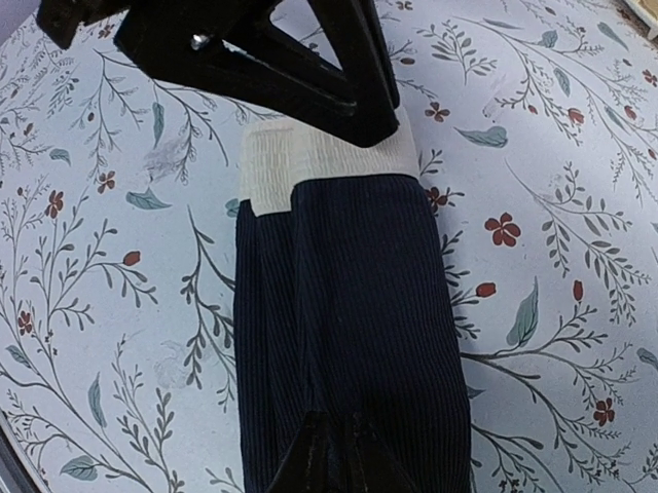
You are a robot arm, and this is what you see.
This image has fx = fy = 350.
- distance from the underwear at <339, 308> to the white waistband at <324, 164>: 5.3 centimetres
- the white waistband at <324, 164> distance to camera: 12.9 centimetres
- the surface at <179, 209> depth (from camera): 16.3 centimetres
- the underwear at <339, 308> depth estimate: 11.9 centimetres
- deeper object, the surface at <204, 82> vs the surface at <226, 252>: the surface at <226, 252>
- nearer the camera, the surface at <368, 224> or the surface at <460, 190>: the surface at <368, 224>
- range to the surface at <333, 288>: 12.1 centimetres
